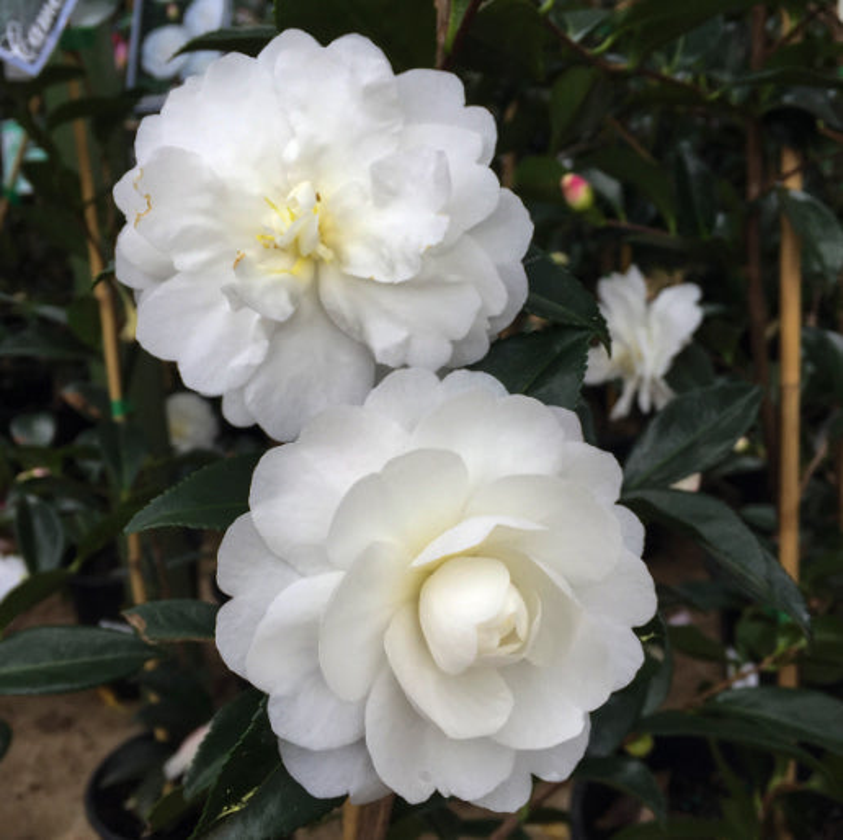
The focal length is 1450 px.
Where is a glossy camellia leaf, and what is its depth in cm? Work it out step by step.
Location: (724, 545)
Endpoints: (636, 491), (809, 620)
Size in the image = √((809 - 636)² + (620 - 491)²) = 216 px
True size ≈ 5.5 cm
Distance from the camera = focal length · true size / size in the image = 1450 · 5.5 / 216 = 36.9 cm
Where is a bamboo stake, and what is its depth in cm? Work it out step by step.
Location: (789, 393)
Endpoints: (789, 152), (789, 687)
Size in the image = 687 - 152 = 535 px
True size ≈ 17.5 cm
Distance from the camera = focal length · true size / size in the image = 1450 · 17.5 / 535 = 47.4 cm
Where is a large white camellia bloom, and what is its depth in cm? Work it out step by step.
Location: (433, 592)
Endpoints: (332, 795), (531, 399)
Size in the image = √((531 - 332)² + (795 - 399)²) = 443 px
True size ≈ 8.6 cm
Distance from the camera = focal length · true size / size in the image = 1450 · 8.6 / 443 = 28.1 cm
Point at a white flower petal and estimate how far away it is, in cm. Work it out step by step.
Location: (363, 620)
Endpoints: (337, 695), (391, 546)
Size in the image = √((391 - 337)² + (695 - 546)²) = 158 px
True size ≈ 3.0 cm
Distance from the camera = focal length · true size / size in the image = 1450 · 3.0 / 158 = 27.5 cm
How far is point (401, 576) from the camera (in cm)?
28.1
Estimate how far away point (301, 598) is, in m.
0.279
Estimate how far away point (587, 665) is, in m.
0.286
